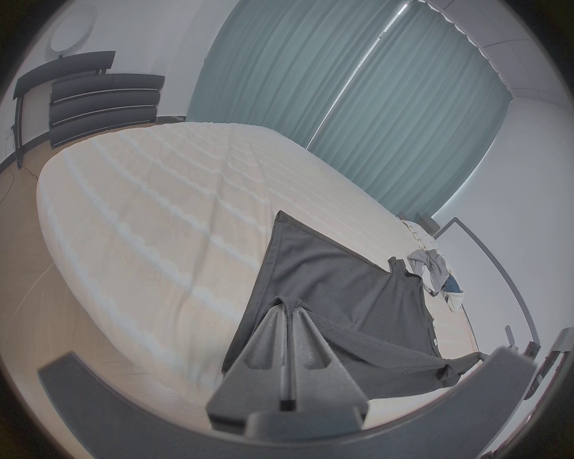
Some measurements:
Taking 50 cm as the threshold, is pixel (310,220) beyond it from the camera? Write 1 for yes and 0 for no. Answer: 0
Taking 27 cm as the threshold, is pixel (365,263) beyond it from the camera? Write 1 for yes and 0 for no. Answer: 1
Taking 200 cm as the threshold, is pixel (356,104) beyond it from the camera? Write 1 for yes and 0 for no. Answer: 0
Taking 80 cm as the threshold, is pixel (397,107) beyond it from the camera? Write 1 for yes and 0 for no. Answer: 1
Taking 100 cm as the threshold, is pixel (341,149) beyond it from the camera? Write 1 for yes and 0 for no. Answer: 1
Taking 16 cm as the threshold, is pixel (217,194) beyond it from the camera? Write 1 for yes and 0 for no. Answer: 1
